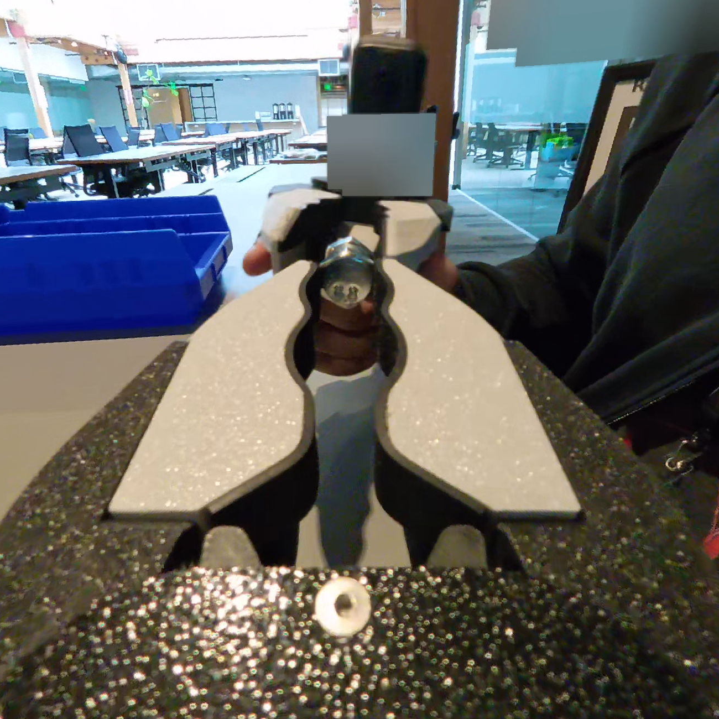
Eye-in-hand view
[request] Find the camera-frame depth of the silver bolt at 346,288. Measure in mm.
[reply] Roughly 135 mm.
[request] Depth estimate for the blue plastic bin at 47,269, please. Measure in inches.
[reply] Close to 15.8 in.
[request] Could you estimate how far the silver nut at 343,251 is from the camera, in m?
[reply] Estimated at 0.133 m.
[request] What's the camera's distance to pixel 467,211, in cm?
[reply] Maybe 457.3 cm.
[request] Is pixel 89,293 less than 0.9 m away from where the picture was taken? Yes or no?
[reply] yes
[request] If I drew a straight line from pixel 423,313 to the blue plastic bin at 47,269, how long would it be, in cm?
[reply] Approximately 43.2 cm.
